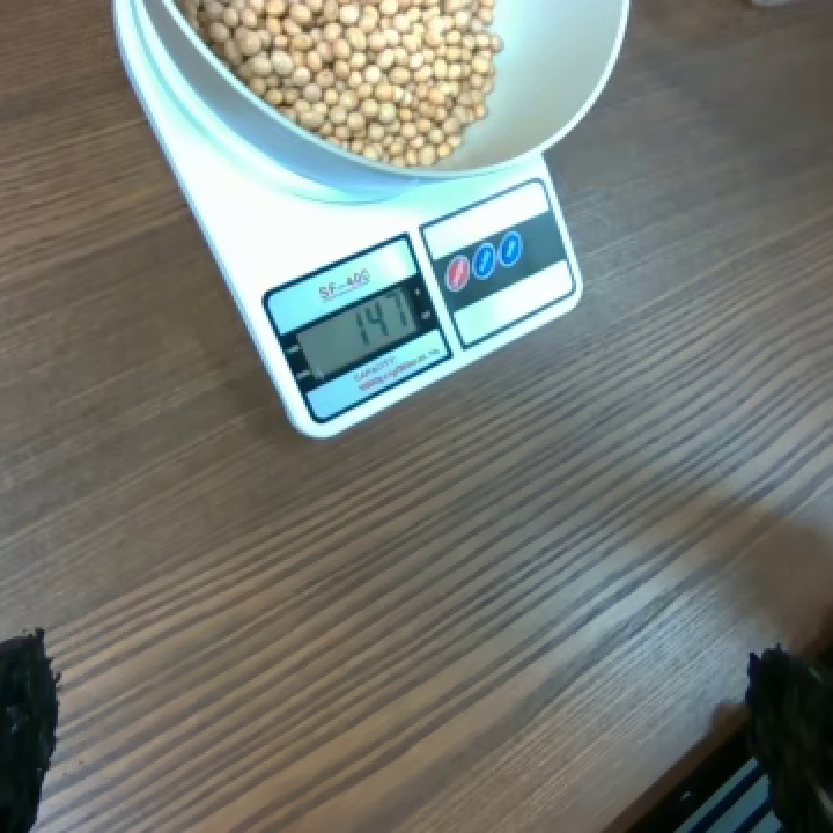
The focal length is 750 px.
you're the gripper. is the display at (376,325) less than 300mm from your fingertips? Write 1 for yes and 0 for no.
1
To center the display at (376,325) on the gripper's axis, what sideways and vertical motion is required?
Left by 0.7in / down by 1.1in.
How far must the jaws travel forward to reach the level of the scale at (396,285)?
8.9in.
